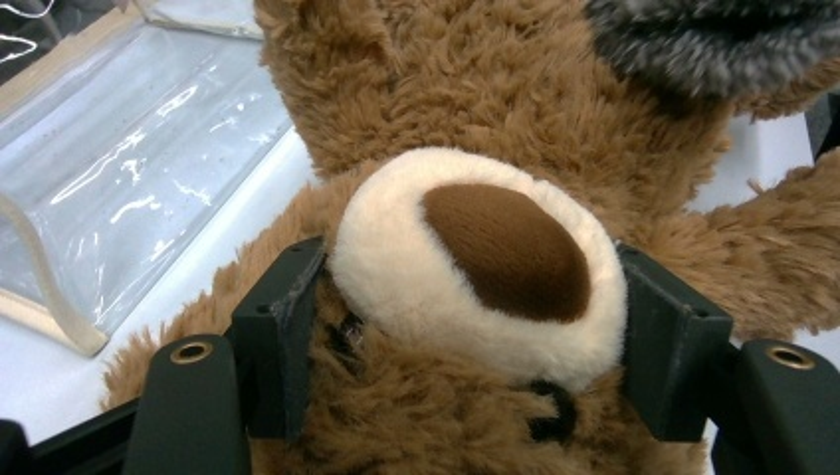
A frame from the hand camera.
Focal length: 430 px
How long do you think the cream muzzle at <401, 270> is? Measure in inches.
2 in

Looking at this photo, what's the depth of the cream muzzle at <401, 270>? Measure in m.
0.08 m

